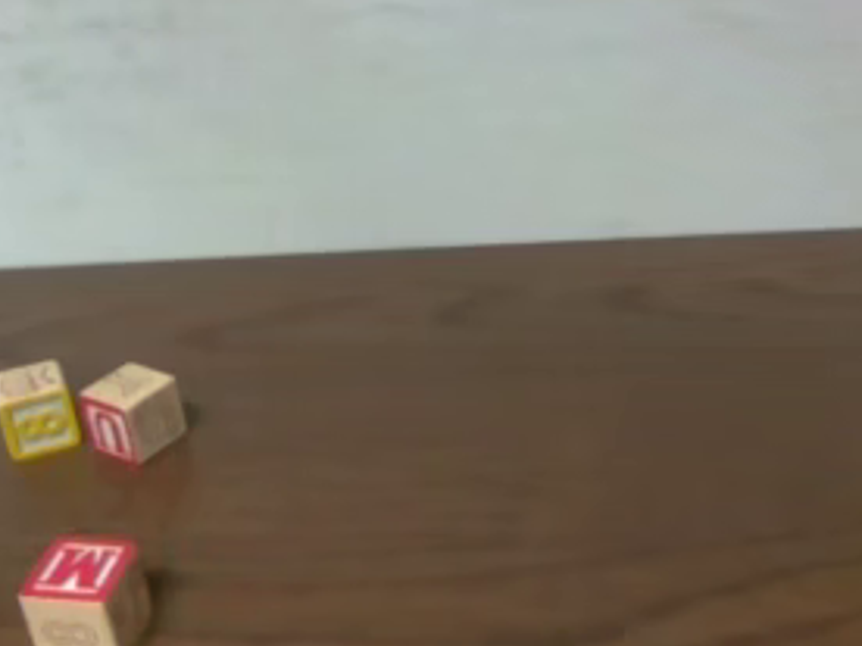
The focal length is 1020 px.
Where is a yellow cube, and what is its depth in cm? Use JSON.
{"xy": [32, 394], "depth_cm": 43.1}
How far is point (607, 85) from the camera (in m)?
0.565
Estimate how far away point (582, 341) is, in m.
0.509
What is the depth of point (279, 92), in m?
0.566
